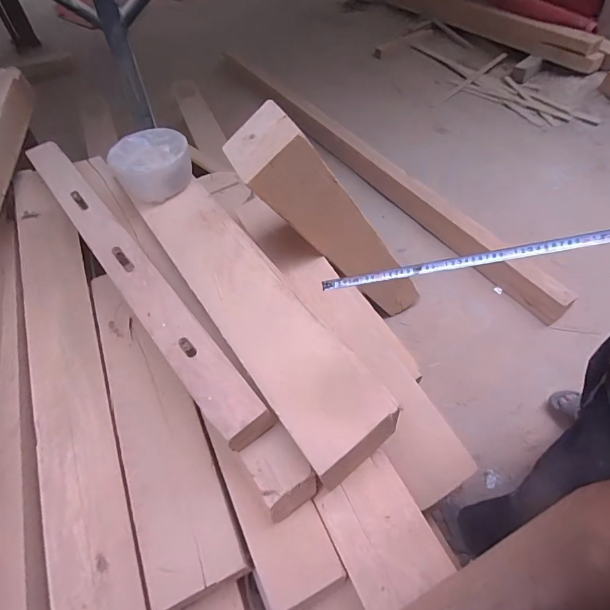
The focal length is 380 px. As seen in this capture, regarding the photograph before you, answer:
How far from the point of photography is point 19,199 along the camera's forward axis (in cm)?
92.5

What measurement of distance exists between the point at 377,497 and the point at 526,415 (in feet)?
2.874

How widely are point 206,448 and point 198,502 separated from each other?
89mm

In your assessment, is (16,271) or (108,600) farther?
(16,271)

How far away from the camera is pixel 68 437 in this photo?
0.694 metres

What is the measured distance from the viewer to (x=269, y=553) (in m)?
0.576

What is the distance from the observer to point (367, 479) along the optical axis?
63.9 centimetres

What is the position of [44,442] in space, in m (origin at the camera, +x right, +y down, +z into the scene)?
(-0.471, 0.248, 0.683)

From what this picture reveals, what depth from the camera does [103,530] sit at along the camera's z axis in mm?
635

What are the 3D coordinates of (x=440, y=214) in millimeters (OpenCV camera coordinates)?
(617, -413, 1715)

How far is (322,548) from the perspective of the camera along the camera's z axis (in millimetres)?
586

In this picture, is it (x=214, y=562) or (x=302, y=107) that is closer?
(x=214, y=562)

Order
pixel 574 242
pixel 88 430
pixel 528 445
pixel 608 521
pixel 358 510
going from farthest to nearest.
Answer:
pixel 528 445 → pixel 88 430 → pixel 358 510 → pixel 574 242 → pixel 608 521

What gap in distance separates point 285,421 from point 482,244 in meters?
1.516

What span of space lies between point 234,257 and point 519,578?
63.8 cm

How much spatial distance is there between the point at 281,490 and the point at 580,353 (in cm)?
135.1

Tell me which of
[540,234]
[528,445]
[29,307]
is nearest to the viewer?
[29,307]

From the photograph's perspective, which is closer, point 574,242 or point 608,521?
point 608,521

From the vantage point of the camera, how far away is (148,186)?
2.878 feet

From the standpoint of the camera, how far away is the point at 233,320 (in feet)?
2.175

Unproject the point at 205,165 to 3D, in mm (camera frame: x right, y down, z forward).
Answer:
(-378, -529, 1433)

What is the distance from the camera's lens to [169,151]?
33.47 inches

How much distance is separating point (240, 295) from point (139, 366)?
10.31 inches
